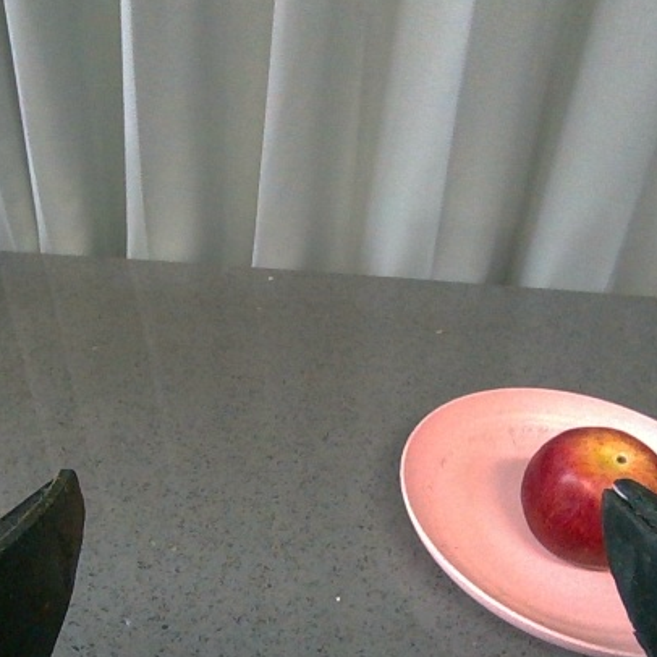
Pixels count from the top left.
Should someone who says the apple appears right of the gripper in the wrist camera view be corrected?
Answer:
no
To move the plate located at 465,483 off the picture by the shortest route, should it be slid left or right?
Answer:
right
If the photo were mistakenly rotated 180 degrees and then flipped left-to-right, which side of centre would the apple be on, left or right?
Answer:
right
